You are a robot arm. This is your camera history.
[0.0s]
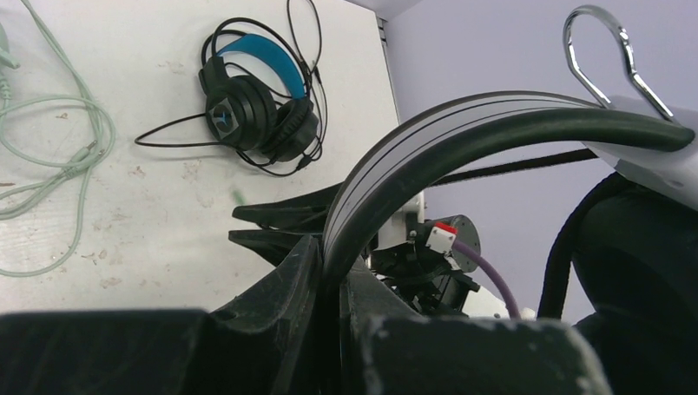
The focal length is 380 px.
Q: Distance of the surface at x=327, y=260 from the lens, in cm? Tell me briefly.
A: It's about 10.2 centimeters away.
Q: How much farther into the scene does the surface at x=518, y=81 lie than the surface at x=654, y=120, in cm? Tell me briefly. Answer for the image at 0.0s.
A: That's about 67.2 centimeters.
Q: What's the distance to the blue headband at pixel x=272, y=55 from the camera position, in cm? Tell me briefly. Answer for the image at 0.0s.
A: 61.0 centimeters, roughly.
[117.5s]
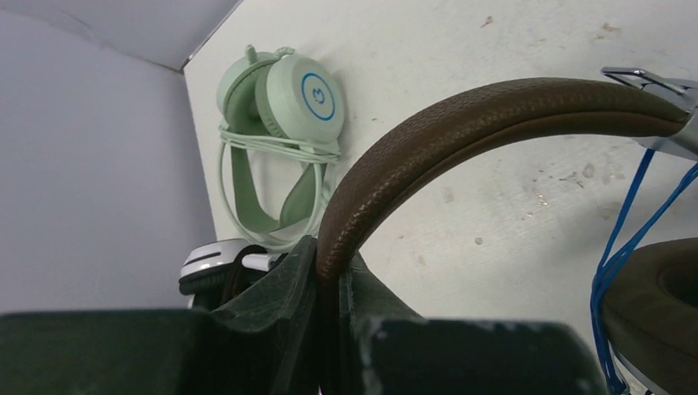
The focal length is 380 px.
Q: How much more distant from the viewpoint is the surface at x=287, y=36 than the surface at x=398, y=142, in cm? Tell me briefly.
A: It's 40.4 centimeters farther away.
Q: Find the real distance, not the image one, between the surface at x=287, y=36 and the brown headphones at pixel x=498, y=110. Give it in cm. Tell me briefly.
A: I get 47.1 centimeters.
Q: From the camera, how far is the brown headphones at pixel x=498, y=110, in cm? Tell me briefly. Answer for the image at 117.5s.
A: Approximately 9.1 centimeters.
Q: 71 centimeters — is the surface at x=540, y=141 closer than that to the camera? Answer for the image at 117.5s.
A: yes
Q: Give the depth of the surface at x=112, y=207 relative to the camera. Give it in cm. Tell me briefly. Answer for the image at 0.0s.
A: 43.2 centimeters, roughly.
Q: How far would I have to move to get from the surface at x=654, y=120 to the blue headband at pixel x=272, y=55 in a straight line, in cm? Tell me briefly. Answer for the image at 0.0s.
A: About 59.5 centimeters.
